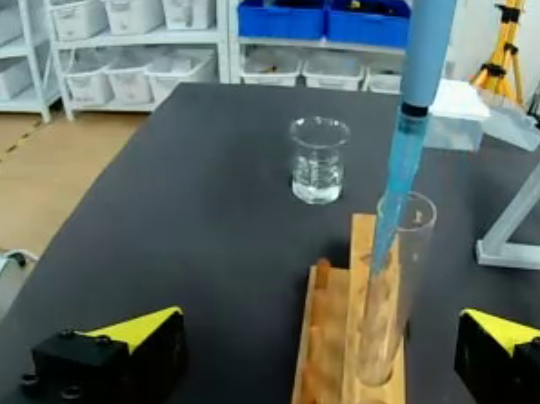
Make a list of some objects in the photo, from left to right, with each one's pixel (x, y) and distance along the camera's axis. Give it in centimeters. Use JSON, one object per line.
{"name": "white storage bin", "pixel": [130, 84], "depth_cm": 193.0}
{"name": "white storage bin", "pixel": [166, 73], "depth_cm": 188.6}
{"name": "white storage bin", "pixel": [260, 66], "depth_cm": 208.2}
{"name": "glass beaker", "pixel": [317, 171], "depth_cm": 41.5}
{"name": "white storage bin", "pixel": [326, 71], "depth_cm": 200.6}

